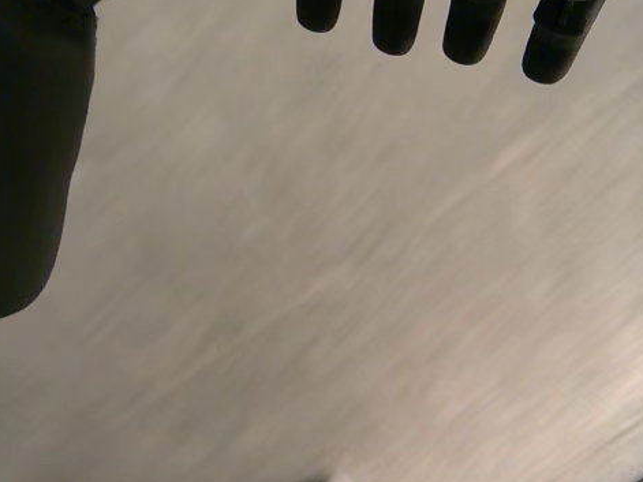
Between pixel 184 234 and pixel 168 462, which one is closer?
pixel 184 234

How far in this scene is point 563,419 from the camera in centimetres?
135.4

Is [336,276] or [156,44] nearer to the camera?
[156,44]

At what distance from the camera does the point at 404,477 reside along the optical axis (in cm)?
121.4

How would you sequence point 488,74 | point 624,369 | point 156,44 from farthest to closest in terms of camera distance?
point 624,369
point 488,74
point 156,44

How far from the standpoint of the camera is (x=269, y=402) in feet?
3.007

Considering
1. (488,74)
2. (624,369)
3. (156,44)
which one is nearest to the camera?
(156,44)

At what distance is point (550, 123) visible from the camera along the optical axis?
846 millimetres

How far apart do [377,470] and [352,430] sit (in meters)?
0.170

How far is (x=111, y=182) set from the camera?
0.621 metres

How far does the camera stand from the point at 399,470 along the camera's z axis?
118.7cm

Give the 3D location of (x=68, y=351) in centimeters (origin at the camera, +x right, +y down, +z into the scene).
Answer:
(-34.3, 15.0, 71.3)

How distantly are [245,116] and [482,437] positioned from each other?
0.974 m

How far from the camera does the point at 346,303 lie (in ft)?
2.847

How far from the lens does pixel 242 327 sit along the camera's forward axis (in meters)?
0.808

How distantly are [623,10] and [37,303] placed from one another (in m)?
0.907

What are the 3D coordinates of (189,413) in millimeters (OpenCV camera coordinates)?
(-214, 278, 858)

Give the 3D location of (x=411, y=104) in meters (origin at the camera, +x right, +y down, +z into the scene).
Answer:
(0.121, -0.184, 0.730)

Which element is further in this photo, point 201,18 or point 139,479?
point 139,479

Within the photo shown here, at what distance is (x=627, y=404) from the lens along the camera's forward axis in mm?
1443

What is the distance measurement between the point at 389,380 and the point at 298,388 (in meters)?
0.189

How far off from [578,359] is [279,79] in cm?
98.2

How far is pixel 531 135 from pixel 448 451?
744mm
